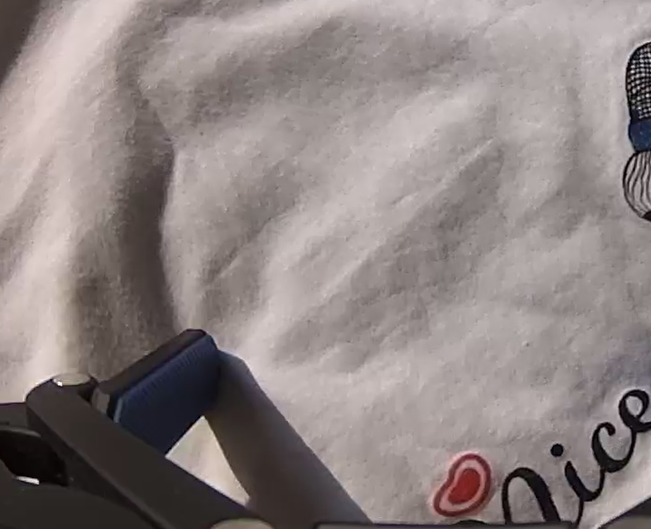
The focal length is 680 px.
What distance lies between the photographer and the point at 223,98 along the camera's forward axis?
169 millimetres

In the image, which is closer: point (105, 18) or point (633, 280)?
point (633, 280)

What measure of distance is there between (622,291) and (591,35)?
0.068 metres

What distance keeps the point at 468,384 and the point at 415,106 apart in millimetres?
68

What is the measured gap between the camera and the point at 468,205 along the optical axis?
0.156m

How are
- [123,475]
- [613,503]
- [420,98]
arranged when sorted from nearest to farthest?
1. [123,475]
2. [613,503]
3. [420,98]

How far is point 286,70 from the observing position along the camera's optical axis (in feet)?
0.554

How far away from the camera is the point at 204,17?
17.5 cm

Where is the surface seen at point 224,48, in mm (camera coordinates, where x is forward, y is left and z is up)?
(172, 28, 56)

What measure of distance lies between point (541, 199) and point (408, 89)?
4.3 centimetres

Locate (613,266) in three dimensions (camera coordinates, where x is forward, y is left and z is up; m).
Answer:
(0.148, -0.067, -0.002)

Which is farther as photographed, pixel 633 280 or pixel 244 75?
pixel 244 75

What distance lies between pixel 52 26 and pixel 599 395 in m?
0.179

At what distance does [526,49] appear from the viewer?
16.2 centimetres

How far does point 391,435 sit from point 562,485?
4.0 cm

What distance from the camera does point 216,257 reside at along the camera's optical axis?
0.160m

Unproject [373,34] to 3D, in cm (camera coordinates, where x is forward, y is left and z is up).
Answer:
(16.8, -1.1, 5.9)

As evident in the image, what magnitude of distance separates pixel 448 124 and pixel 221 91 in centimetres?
5.9

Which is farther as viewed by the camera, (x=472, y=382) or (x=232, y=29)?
(x=232, y=29)

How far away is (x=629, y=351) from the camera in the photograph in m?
0.144

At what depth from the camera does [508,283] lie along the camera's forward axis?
0.151 m

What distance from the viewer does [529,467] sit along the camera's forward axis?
141 millimetres

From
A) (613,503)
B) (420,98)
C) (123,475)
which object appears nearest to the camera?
(123,475)
